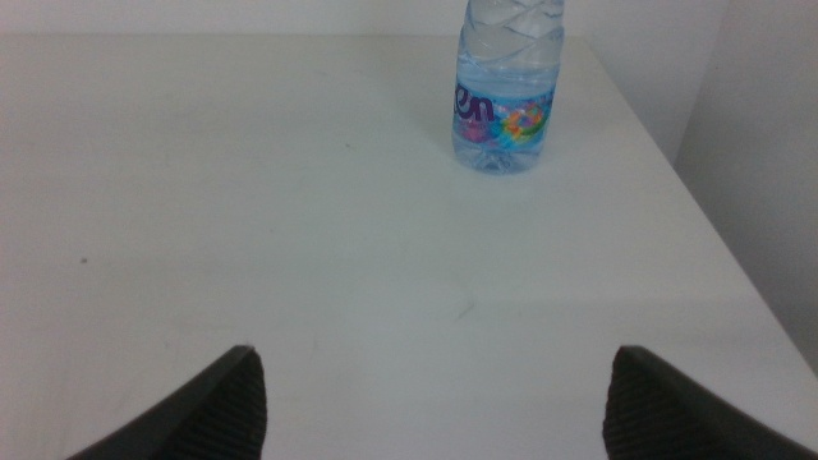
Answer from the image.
### Question for the scene: gripper goes 15 cm ahead in its facing direction — is the bottle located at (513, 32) still beyond it?
yep

### In this wrist-cam shot, is the bottle on the left or the right side of the fingers?
right

### I'd like to know the vertical offset, gripper frame, from my fingers' line to the bottle. [cm] No need to be exact.
up 6 cm

